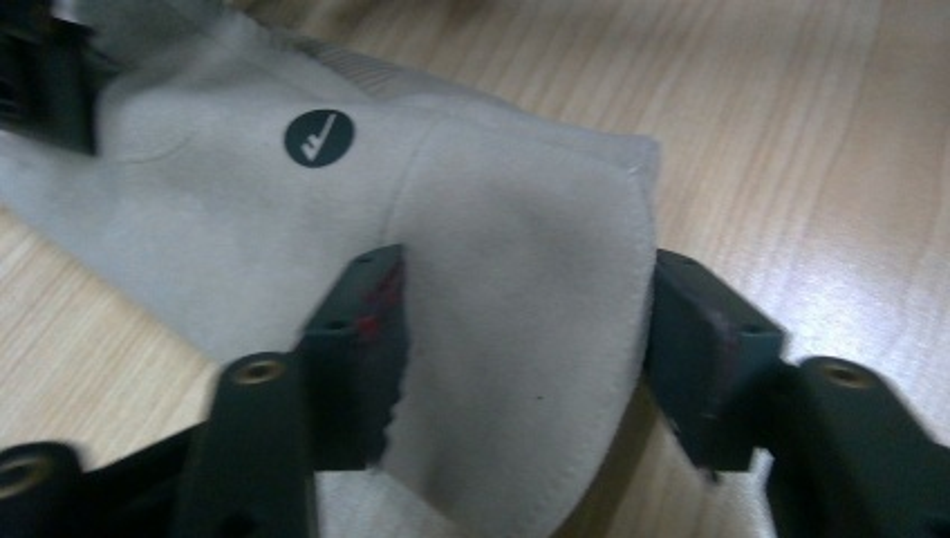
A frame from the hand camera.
The physical width of the dark round tick logo comes out to 15 mm.
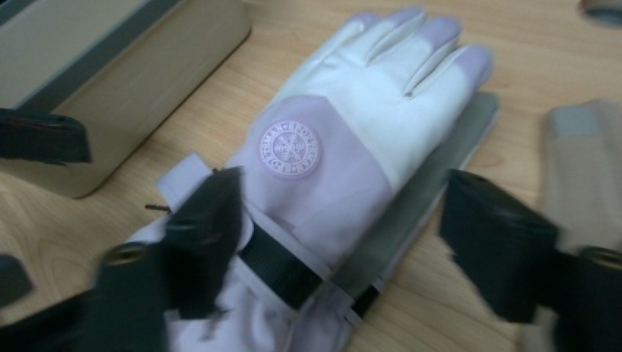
The physical width of the round snowflake badge comes out to 28 mm.
